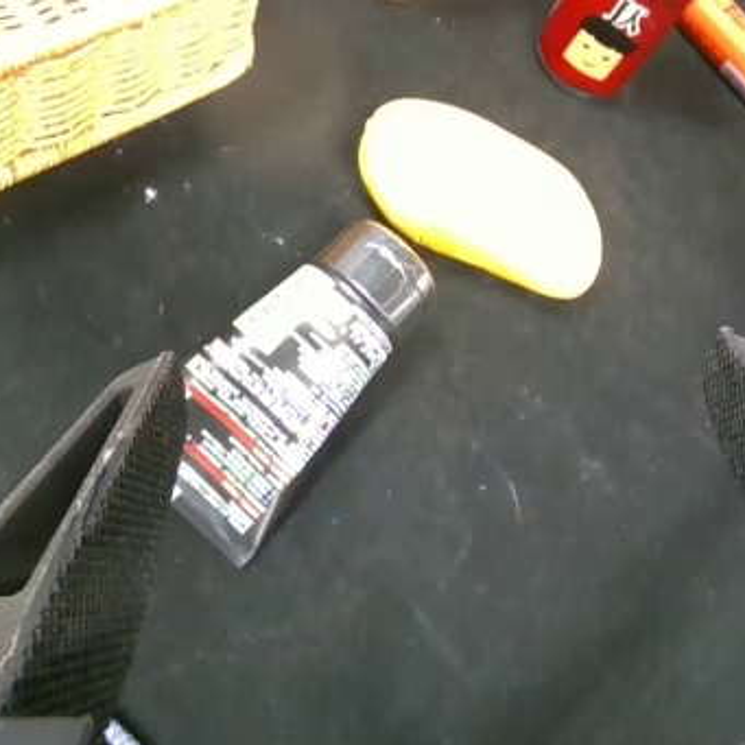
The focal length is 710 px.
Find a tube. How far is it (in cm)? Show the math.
Pixel: (287, 394)
Edges: (183, 513), (378, 225)
Size in pixels = √((378 - 183)² + (513 - 225)²) = 348 px
Real size ≈ 13.0 cm
Depth = focal length · real size / size in pixels = 710 · 13.0 / 348 = 26.5 cm
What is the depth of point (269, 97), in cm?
32.7
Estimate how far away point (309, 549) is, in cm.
26.8
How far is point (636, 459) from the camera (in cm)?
32.7
